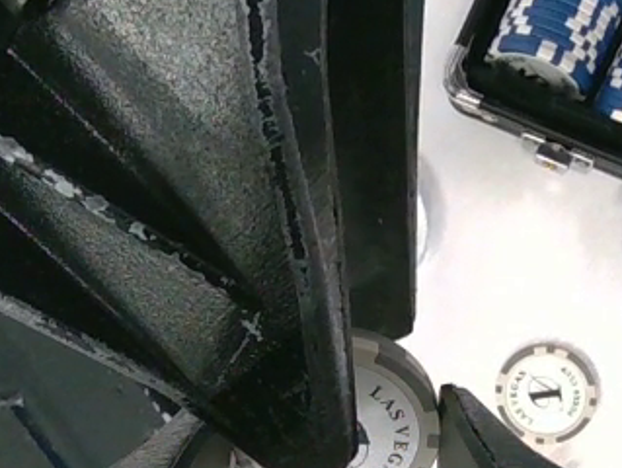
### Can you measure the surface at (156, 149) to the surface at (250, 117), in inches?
0.6 in

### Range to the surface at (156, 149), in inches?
3.8 in

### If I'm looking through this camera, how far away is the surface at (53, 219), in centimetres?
10.5 cm

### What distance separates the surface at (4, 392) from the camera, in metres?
0.367 m

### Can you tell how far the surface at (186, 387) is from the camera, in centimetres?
11.2 cm

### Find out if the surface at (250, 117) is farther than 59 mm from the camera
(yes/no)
yes

